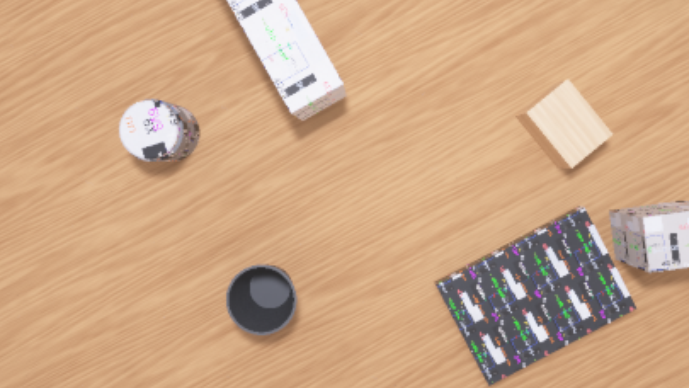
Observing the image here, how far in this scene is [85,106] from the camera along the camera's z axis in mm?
1258

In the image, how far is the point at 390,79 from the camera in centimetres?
125.0

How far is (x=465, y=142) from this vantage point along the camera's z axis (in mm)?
1251

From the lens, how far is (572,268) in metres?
1.220

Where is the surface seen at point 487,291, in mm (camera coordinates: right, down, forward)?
(169, 116, 1223)

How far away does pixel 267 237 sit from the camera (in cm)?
125.9

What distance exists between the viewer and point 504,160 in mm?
1250

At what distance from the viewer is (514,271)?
122.1 centimetres

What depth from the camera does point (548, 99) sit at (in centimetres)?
115.9

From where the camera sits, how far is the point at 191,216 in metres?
1.260
